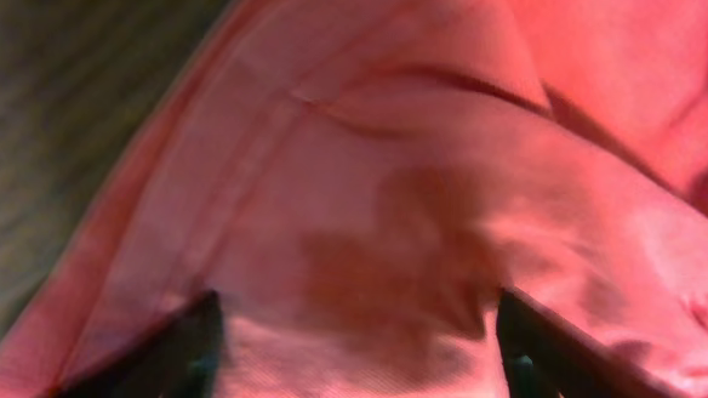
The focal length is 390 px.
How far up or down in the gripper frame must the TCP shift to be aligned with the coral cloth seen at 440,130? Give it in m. up by 0.041m
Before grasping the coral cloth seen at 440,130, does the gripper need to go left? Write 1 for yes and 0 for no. 0
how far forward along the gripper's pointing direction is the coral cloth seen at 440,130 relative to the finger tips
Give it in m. 0.021m
